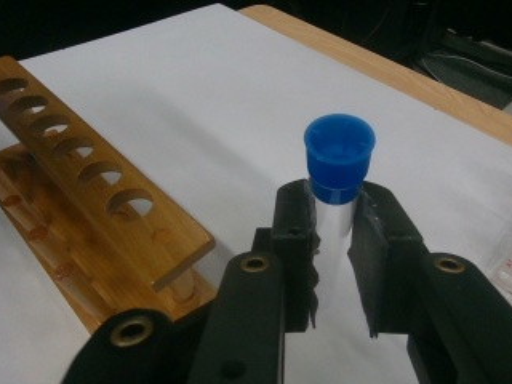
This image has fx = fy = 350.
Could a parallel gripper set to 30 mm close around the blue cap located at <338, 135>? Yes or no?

Yes.

